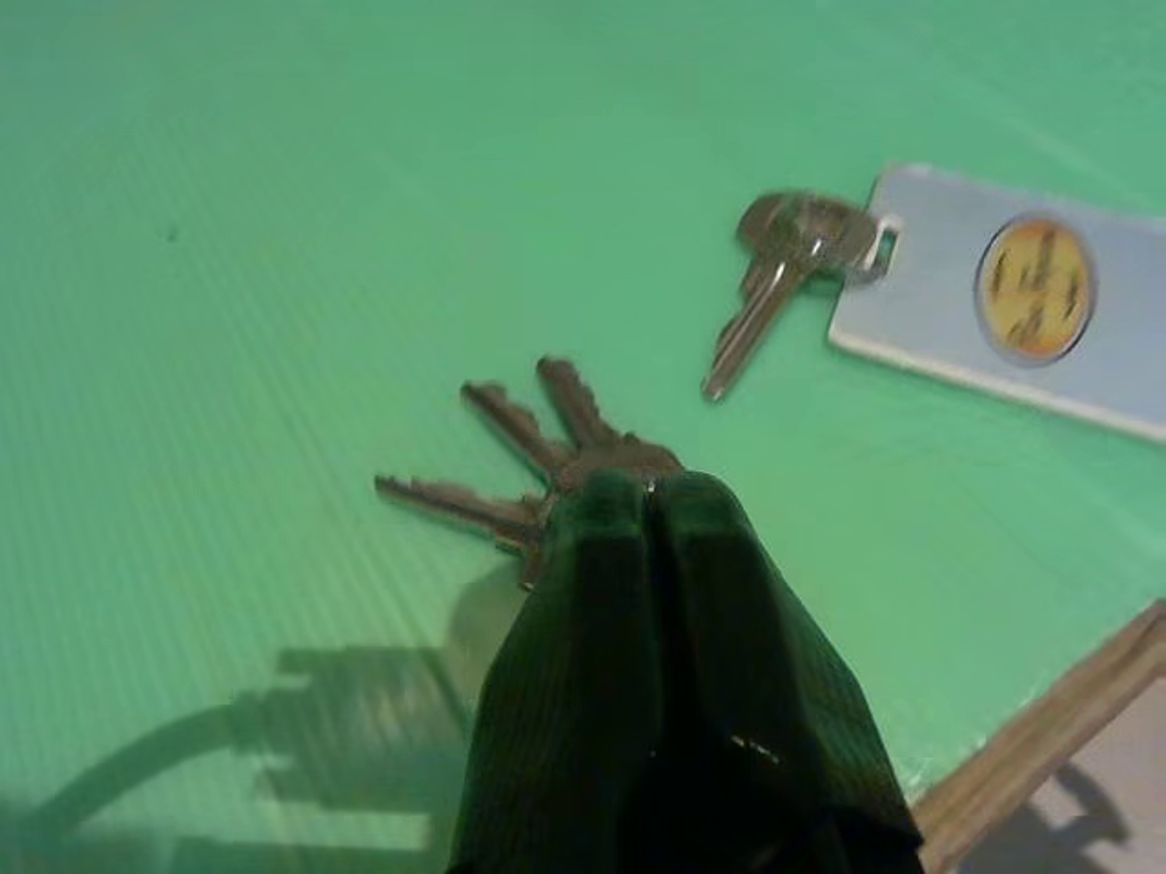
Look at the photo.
> Distance between the yellow oval label and the single metal key please
1. 8 centimeters
2. 3 centimeters
3. 13 centimeters
4. 5 centimeters
4
> Could you tell me the width of the yellow oval label?
1. 2 centimeters
2. 1 centimeter
1
